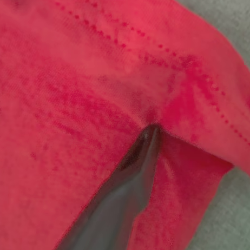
Prompt: Looking at this photo, what's the depth of the red cloth near (26, 62) in centimetres?
Response: 10.0 cm

Prompt: How much distance separates the camera from the spot at (94, 136) in centimetres?
Response: 9.7 cm

Prompt: Taking 4 cm as the threshold, is the spot at (28, 11) beyond it from the camera? Yes or no?
Response: yes

Prompt: How far away from the viewer does the spot at (174, 139) sit in centimetres?
Response: 9.0 cm

